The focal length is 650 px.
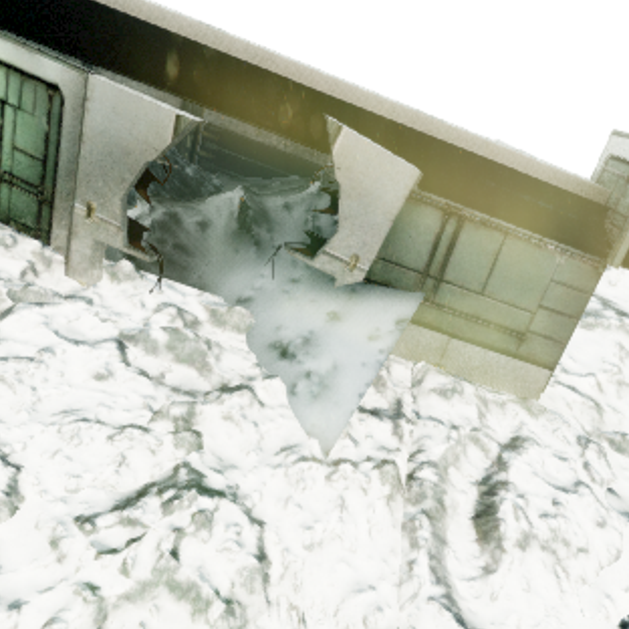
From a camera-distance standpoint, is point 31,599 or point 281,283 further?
point 281,283

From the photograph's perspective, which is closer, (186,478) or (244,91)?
(186,478)

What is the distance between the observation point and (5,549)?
18.8ft

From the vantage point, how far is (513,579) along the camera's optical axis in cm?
668

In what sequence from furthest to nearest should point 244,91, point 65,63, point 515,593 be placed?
1. point 244,91
2. point 65,63
3. point 515,593

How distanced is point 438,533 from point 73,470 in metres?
3.89

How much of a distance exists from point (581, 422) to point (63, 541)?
7.78 meters

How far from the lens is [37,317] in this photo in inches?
336

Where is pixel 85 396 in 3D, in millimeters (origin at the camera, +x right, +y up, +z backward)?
(-2472, -966, -7594)

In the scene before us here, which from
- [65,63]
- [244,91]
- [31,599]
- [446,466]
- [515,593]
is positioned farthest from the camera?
[244,91]

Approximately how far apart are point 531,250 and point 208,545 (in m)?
6.34

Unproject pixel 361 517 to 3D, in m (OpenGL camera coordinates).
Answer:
(0.53, -2.26, -6.93)

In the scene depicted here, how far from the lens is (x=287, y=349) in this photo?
9.02 metres

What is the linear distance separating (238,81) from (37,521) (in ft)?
22.0

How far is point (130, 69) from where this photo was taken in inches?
389

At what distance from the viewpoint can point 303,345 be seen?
9072 mm

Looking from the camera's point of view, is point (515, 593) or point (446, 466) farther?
point (446, 466)

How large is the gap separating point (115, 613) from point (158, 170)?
29.1 ft

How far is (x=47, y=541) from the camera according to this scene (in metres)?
5.84

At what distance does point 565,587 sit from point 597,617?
19.3 inches

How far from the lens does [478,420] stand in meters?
9.24

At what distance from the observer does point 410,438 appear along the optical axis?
8.55 metres

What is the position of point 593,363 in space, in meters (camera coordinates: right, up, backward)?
(5.39, -0.93, -11.79)
